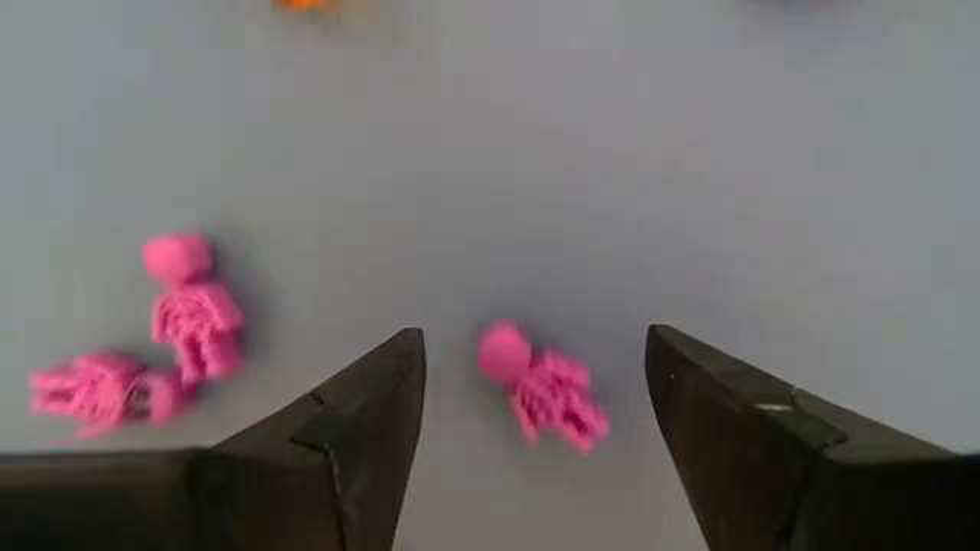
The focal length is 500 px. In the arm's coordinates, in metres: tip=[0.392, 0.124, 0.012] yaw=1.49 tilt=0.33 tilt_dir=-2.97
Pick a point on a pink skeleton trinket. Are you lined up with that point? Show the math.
Pink skeleton trinket: pixel (539, 387)
Spot straight below the gripper: (535, 357)
Offset right in the image ~ 0.002 m
Offset up in the image ~ -0.007 m
Image right, in the arm's axes = (cos(yaw), sin(yaw)) = (cos(1.49), sin(1.49)) = (0.081, 0.997)
Image up, in the arm's axes = (-sin(yaw), cos(yaw)) = (-0.997, 0.081)
Move = offset right * image right + offset up * image up = 0.002 * (0.081, 0.997) + (-0.007) * (-0.997, 0.081) = (0.007, 0.001) m
Target = tip + move = (0.392, 0.124) + (0.007, 0.001) = (0.399, 0.125) m
Length of the move = sqrt(0.007**2 + 0.001**2) = 0.007 m
Lined up (within 0.02 m)? 0.007 < 0.02, so yes
